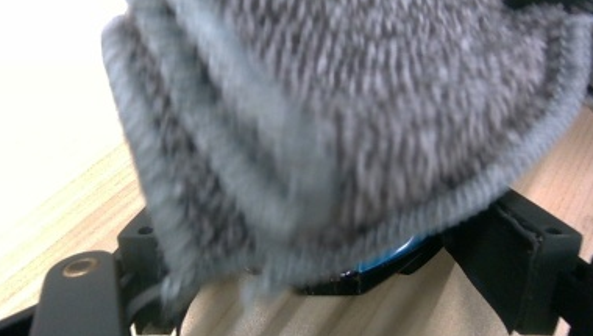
depth gap the spot at (x=345, y=325) vs the spot at (x=322, y=71) (cm) ... 3.4
farthest of the spot at (x=173, y=263) and the spot at (x=570, y=160) ... spot at (x=570, y=160)
depth to the spot at (x=230, y=161) (cm) ... 6.0
the spot at (x=423, y=21) camera depth (cm) ... 7.4
the spot at (x=183, y=244) ↔ the spot at (x=423, y=21) distance (cm) ... 6.9
depth reading for the spot at (x=183, y=244) (cm) ... 6.3
real distance the spot at (x=322, y=71) to the spot at (x=173, y=263) (cm) ... 4.5
the spot at (x=570, y=160) distance from the spot at (x=345, y=325) (cm) ... 10.1
